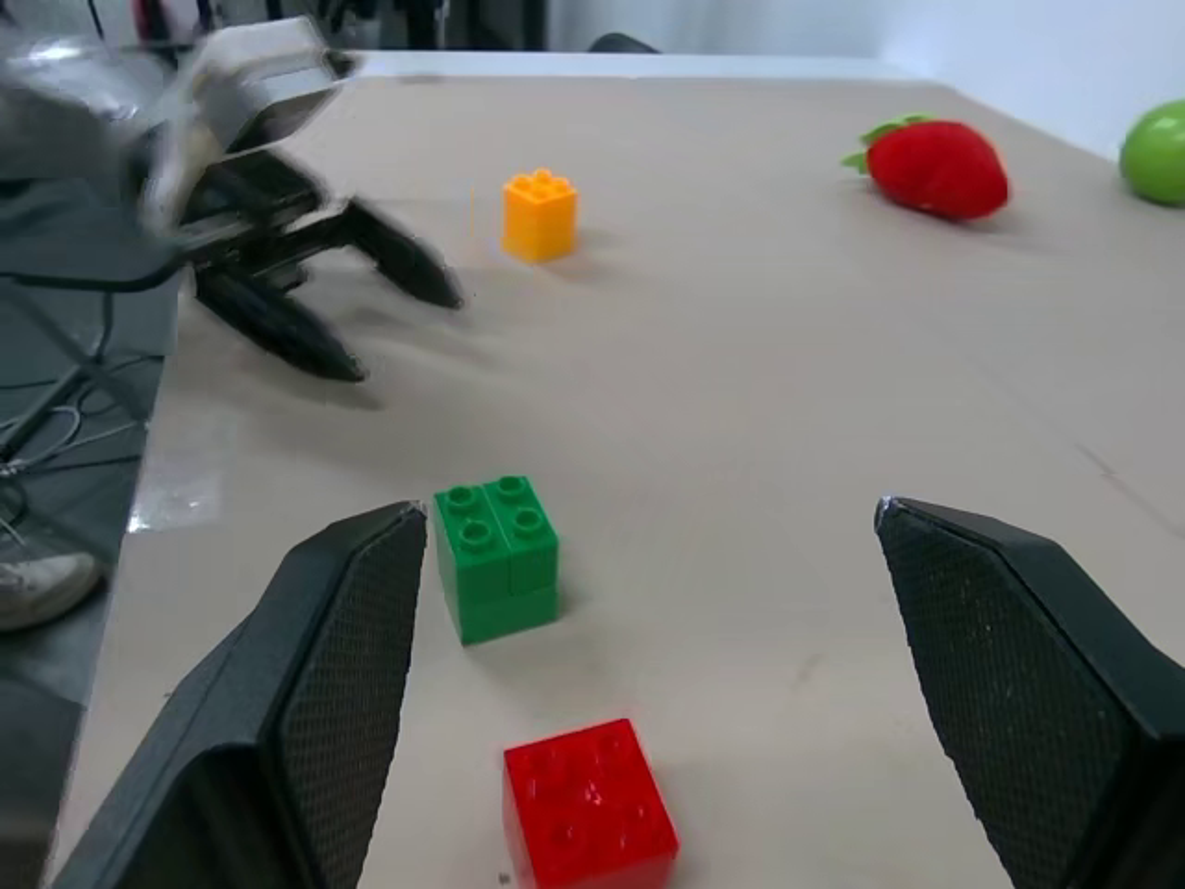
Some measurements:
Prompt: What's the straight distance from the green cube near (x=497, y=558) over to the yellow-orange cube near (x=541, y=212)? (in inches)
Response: 9.5 in.

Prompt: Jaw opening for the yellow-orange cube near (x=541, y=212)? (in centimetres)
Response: 4.0 cm.

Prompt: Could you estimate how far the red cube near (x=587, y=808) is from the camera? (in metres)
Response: 0.149 m.

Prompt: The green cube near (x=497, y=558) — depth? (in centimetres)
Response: 20.0 cm.

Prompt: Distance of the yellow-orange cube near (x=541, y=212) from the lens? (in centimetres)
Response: 38.8 cm.

